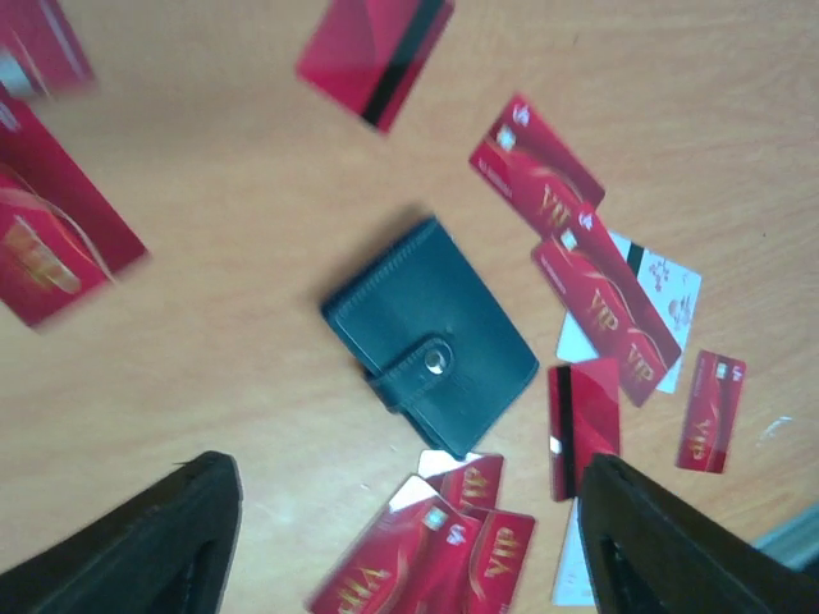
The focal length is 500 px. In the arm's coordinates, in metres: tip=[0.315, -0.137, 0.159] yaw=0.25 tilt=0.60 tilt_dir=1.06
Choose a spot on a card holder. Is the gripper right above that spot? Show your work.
Card holder: at (444, 358)
Going straight down, the gripper lands at: (271, 363)
Offset right in the picture ≈ 0.081 m
Offset up in the picture ≈ 0.002 m
Picture right, in the arm's axes = (cos(yaw), sin(yaw)) = (cos(0.25), sin(0.25)) = (0.969, 0.247)
Picture up, in the arm's axes = (-sin(yaw), cos(yaw)) = (-0.247, 0.969)
Move = offset right · picture right + offset up · picture up = 0.081 · (0.969, 0.247) + 0.002 · (-0.247, 0.969) = (0.078, 0.022) m
Goal = tip + move = (0.315, -0.137) + (0.078, 0.022) = (0.393, -0.115) m
Length of the move = √(0.078² + 0.022²) = 0.081 m
Lined up (within 0.02 m)? 0.081 ≥ 0.02, so no
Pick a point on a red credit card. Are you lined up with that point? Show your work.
Red credit card: at (718, 383)
Going straight down, the gripper lands at: (271, 363)
Offset right in the picture ≈ 0.318 m
Offset up in the picture ≈ -0.029 m
Picture right, in the arm's axes = (cos(yaw), sin(yaw)) = (cos(0.25), sin(0.25)) = (0.969, 0.247)
Picture up, in the arm's axes = (-sin(yaw), cos(yaw)) = (-0.247, 0.969)
Move = offset right · picture right + offset up · picture up = 0.318 · (0.969, 0.247) + (-0.029) · (-0.247, 0.969) = (0.315, 0.050) m
Goal = tip + move = (0.315, -0.137) + (0.315, 0.050) = (0.630, -0.087) m
Length of the move = √(0.315² + 0.050²) = 0.319 m
Lined up (within 0.02 m)? 0.319 ≥ 0.02, so no
